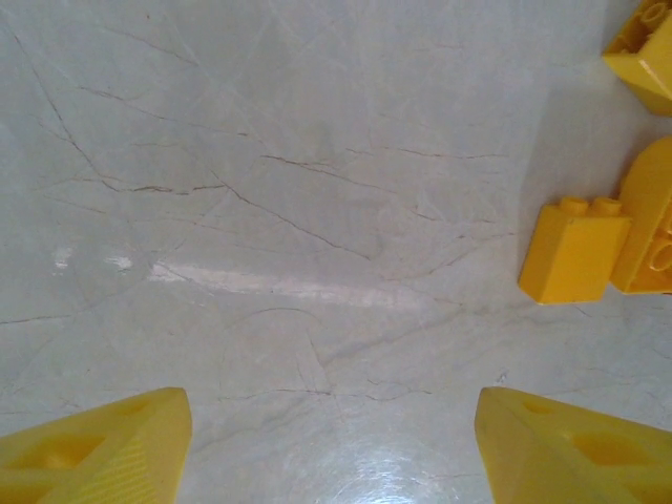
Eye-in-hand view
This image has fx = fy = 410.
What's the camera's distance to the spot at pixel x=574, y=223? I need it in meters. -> 0.154 meters
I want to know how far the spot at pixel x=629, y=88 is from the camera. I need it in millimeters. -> 151 millimeters
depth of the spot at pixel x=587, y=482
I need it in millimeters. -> 55 millimeters
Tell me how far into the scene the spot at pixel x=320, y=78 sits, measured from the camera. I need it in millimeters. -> 126 millimeters
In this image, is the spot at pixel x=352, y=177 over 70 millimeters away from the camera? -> Yes
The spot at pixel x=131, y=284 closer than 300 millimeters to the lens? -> Yes
